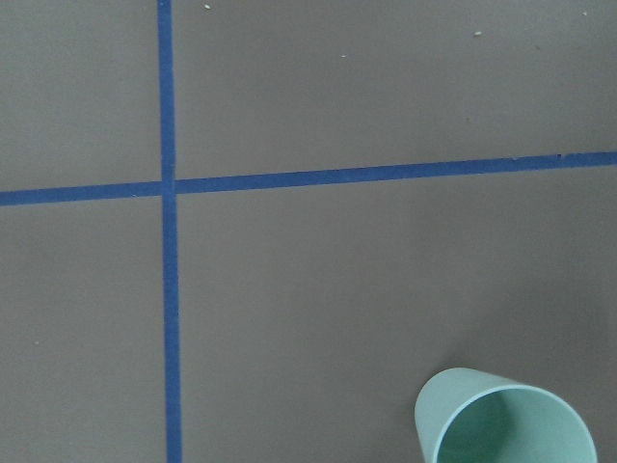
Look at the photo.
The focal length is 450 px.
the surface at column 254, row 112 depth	0.304 meters
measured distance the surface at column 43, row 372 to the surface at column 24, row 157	0.145 meters
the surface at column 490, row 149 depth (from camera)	0.301 meters
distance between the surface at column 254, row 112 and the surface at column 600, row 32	0.244 meters
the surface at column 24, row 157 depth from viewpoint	0.304 meters
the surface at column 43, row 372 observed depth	0.293 meters
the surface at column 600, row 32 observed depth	0.306 meters
